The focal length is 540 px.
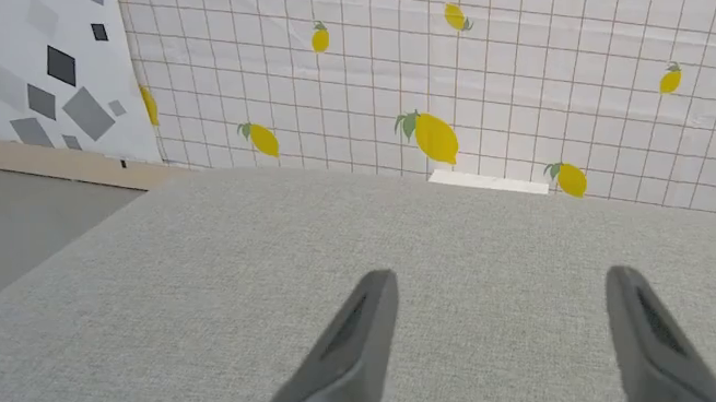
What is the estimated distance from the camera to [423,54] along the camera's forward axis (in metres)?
0.901

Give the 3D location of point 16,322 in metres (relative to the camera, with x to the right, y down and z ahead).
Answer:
(-0.193, 0.071, 0.345)

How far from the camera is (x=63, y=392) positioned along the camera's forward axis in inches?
11.19

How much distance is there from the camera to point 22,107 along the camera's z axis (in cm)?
123.2

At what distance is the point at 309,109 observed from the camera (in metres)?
1.020

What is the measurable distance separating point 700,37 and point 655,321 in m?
0.848

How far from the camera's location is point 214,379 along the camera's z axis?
277 mm

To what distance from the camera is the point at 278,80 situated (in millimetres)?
1014

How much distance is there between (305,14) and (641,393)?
938 mm

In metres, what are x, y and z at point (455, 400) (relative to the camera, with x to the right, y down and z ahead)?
(0.045, 0.094, 0.243)

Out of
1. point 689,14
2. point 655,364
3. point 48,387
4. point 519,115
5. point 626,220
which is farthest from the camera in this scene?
point 519,115

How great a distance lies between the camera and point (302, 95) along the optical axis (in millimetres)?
1012

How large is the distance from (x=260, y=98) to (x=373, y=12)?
0.890 ft

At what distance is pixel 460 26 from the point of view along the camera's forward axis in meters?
0.858

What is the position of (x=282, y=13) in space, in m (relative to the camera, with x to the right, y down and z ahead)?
(-0.117, -0.308, 0.953)

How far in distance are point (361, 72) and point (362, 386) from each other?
90.5cm

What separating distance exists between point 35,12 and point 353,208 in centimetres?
94.3

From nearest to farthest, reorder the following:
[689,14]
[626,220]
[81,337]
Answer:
[81,337]
[626,220]
[689,14]

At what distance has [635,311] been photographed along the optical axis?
0.082m

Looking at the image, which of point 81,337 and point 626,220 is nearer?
point 81,337

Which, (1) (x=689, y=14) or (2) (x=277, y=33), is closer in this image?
(1) (x=689, y=14)

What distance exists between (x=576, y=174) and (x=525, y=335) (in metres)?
0.702

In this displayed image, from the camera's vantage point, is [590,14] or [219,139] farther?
[219,139]
